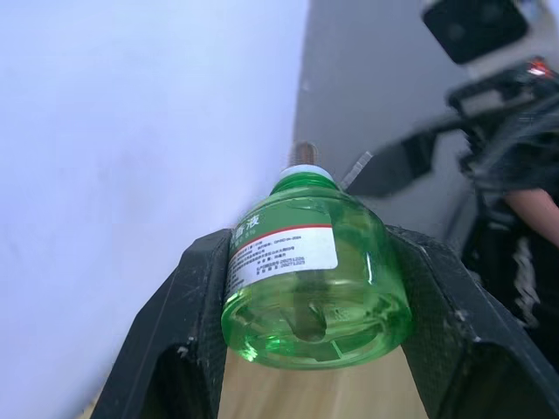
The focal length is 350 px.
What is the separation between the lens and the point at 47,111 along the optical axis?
19.8cm

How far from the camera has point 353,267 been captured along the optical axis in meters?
0.069

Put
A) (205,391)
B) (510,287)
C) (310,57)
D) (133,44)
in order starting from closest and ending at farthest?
(205,391) → (133,44) → (310,57) → (510,287)

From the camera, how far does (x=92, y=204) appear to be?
245mm

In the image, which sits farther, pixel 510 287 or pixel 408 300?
pixel 510 287

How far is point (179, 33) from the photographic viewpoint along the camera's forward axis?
29.8 centimetres

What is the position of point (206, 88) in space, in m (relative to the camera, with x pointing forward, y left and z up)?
(0.360, 0.076, 0.126)

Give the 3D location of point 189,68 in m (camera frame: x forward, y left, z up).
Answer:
(0.324, 0.084, 0.133)

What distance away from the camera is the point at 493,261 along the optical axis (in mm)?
890

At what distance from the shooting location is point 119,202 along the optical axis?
0.270 m

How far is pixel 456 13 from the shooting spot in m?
0.166

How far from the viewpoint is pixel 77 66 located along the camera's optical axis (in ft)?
0.691

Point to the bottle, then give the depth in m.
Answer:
[314, 280], 0.066 m

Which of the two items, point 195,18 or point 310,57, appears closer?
point 195,18

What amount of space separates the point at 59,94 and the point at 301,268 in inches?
8.17

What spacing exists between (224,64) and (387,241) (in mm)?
356

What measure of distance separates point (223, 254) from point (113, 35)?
0.221 metres

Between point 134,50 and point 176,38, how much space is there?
0.057 metres
